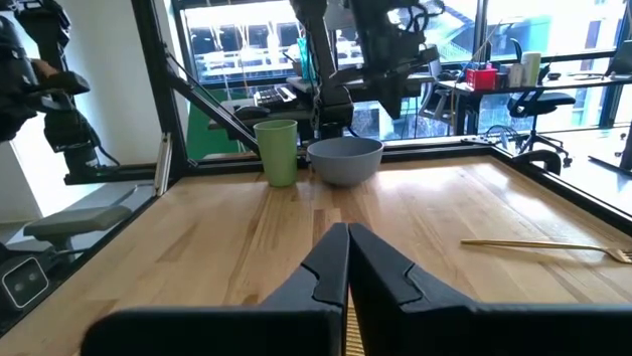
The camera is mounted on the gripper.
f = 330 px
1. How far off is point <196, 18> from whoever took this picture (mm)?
3292 mm.
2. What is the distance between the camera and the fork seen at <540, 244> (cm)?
39.9 cm.
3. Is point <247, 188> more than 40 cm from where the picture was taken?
Yes.
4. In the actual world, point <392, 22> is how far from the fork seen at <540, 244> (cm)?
36.5 cm.
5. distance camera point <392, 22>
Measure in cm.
48.2 cm.
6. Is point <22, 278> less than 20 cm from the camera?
No.
